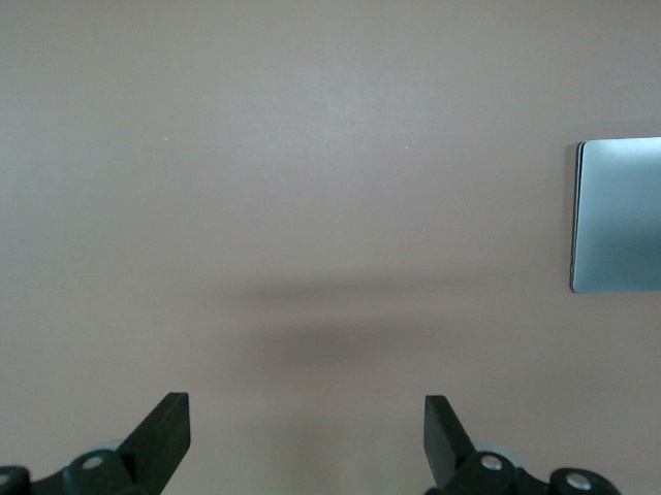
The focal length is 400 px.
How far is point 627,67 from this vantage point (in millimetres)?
517

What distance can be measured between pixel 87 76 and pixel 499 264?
0.62 metres

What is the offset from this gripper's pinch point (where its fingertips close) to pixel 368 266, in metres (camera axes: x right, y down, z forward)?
(0.059, -0.042, 0.401)

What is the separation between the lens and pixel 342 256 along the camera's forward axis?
1.850ft

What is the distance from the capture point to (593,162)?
53.2 centimetres

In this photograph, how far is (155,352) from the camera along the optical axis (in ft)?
1.94

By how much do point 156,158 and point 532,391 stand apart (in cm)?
63.6

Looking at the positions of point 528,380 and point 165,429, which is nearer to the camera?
point 165,429

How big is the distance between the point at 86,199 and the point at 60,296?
15.1 centimetres

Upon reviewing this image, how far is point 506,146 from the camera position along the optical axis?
536 millimetres

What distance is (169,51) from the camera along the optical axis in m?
0.53

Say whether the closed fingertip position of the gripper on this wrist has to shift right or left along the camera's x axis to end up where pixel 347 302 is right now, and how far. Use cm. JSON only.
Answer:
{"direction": "right", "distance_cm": 3.0}

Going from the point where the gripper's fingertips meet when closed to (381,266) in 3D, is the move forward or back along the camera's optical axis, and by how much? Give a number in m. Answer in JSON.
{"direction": "forward", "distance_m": 0.401}

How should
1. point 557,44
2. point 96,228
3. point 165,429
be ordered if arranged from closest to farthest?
point 165,429
point 557,44
point 96,228

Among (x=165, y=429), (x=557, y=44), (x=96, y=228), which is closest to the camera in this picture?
(x=165, y=429)

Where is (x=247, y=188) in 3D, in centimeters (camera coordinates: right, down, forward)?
(-11.9, -8.8, 55.2)

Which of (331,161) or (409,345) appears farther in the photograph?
(409,345)

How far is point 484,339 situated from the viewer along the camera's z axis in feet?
1.90

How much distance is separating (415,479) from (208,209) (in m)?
0.51

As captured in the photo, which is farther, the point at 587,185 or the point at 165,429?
the point at 587,185

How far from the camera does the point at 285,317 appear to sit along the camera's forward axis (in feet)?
1.90

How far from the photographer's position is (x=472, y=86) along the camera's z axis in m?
0.53

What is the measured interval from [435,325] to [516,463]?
258 millimetres

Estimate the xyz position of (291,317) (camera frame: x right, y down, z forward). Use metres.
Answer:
(-0.061, 0.094, 0.579)

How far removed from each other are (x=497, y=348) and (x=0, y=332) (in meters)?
0.73

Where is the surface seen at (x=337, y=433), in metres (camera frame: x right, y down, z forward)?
(0.005, 0.276, 0.606)

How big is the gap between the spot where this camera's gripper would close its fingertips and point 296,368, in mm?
443
